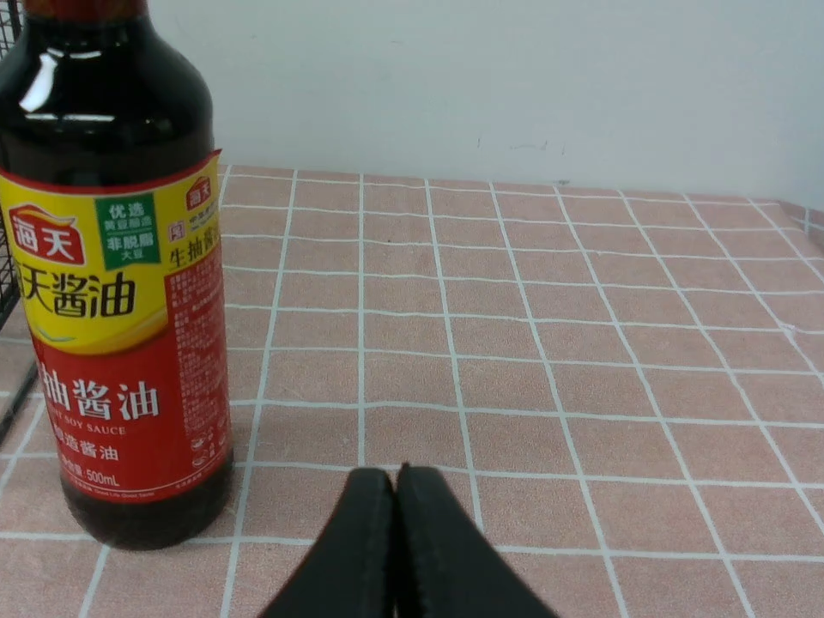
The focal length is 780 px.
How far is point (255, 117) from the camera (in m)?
0.573
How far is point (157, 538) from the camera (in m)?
0.285
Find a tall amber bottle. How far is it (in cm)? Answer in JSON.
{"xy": [96, 104], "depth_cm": 19.0}
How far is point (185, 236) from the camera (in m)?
0.220
